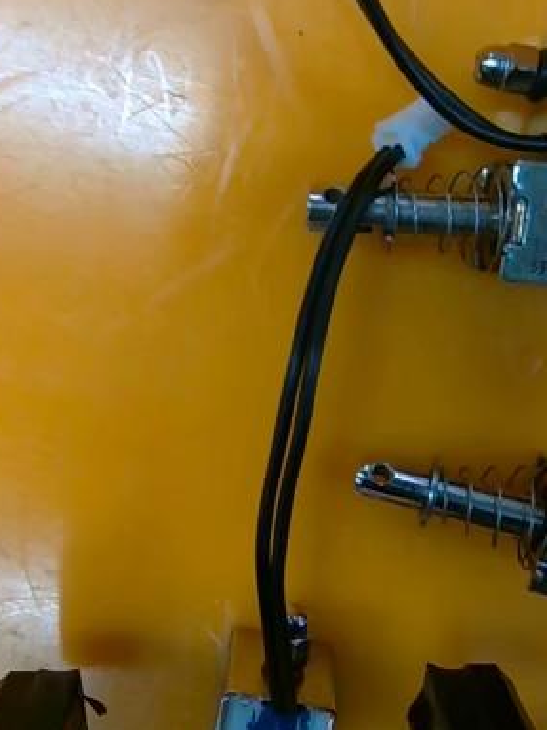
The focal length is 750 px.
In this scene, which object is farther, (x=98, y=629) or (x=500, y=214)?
(x=98, y=629)

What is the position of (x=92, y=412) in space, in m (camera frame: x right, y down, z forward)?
(-0.025, 0.007, 0.103)

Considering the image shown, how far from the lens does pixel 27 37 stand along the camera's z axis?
91mm

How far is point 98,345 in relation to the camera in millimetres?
101

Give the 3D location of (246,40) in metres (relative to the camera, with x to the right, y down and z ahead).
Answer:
(-0.003, -0.040, 0.091)

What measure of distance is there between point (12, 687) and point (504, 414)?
7.4cm

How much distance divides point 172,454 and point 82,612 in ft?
0.10

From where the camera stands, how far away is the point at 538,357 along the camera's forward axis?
10.0 cm

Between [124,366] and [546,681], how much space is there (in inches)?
3.06

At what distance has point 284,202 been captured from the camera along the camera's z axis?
96 mm

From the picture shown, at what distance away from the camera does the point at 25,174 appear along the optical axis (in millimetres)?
95

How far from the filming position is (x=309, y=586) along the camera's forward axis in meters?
0.11

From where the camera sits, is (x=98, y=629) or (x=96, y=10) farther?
(x=98, y=629)

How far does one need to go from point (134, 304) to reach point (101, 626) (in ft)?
0.16

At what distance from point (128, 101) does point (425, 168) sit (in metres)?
0.04

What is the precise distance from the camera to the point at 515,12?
9.0 cm

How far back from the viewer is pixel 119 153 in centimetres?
9.4

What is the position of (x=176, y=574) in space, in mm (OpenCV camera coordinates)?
(-14, 30, 110)

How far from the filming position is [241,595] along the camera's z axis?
0.11 m

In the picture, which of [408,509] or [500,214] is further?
[408,509]
